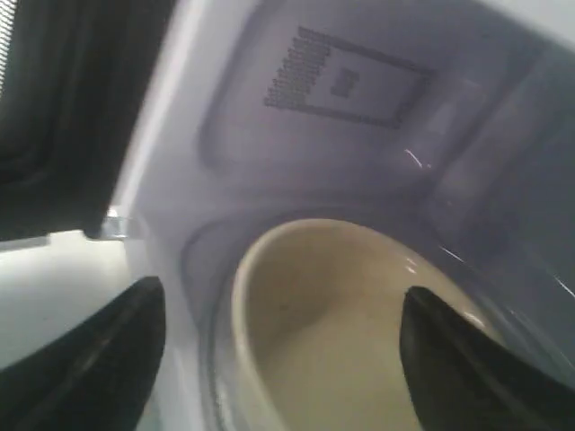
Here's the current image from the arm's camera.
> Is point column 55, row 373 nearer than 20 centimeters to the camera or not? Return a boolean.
true
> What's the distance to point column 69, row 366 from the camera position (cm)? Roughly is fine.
7
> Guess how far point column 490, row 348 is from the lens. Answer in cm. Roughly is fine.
9
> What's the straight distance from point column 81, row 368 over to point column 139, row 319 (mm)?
25
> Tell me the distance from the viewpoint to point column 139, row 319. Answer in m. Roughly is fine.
0.10
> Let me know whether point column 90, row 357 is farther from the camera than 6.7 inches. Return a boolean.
false
